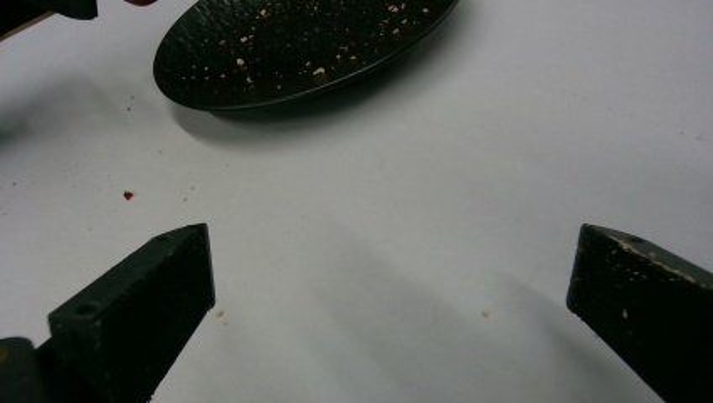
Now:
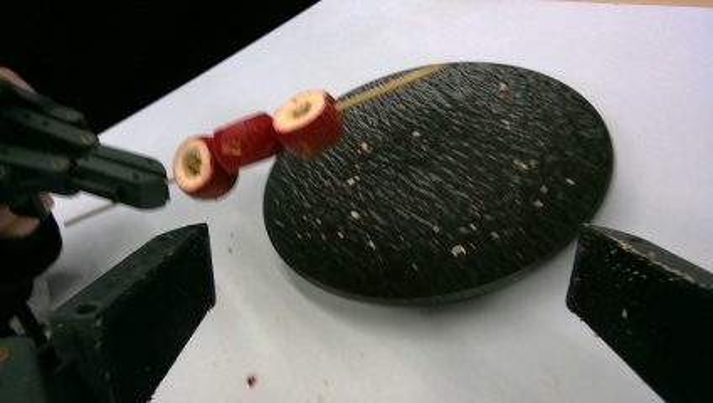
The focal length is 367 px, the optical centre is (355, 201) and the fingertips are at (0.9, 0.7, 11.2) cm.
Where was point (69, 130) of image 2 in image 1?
out of view
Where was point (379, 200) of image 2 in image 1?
[265, 51]
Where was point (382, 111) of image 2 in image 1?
out of view
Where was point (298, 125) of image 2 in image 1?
out of view
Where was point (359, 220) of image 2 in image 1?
[242, 66]
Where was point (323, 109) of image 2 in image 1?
out of view
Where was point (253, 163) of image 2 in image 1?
out of view
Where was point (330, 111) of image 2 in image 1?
out of view
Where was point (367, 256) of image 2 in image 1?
[241, 86]
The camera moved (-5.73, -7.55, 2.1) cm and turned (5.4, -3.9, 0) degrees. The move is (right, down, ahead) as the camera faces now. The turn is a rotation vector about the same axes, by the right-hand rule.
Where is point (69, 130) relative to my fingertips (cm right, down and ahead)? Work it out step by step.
In image 1: out of view, so can't triangulate
Depth ≈ 19.3 cm
Right of the camera ≈ -15.2 cm
Down from the camera ≈ -3.8 cm
From the fingertips = (right, down, depth) - fingertips = (-15.2, -3.8, 19.3) - (0.9, 0.7, 11.2) = (-16.1, -4.5, 8.1) cm
Between the fingers? no
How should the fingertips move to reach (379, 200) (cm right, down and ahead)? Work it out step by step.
In image 1: (265, 51)
Lens distortion: small
Corrected for the turn = (265, 51) rotated by (-5.4, 3.9, 0) degrees = (294, 92)
Shift in y = 92 - 200 = -108 px
Pixels from centre = 92 - 201 = -109 px
Depth = (focal length * move down - pixels from centre * move ahead) / shift = (367 * (-7.55) - (-109) * 2.1) / (-108) = (-2770.85 - (-228.9)) / (-108) = -2541.95 / (-108) = 23.5 cm
Right of the camera = (x - centre x) * depth / focal length = (379 - 355) * 23.5 / 367 = 1.5 cm
Down from the camera = (y - centre y) * depth / focal length = (200 - 201) * 23.5 / 367 = -0.1 cm
From the fingertips = (right, down, depth) - fingertips = (1.5, -0.1, 23.5) - (0.9, 0.7, 11.2) = (0.6, -0.8, 12.3) cm
Between the fingers? no
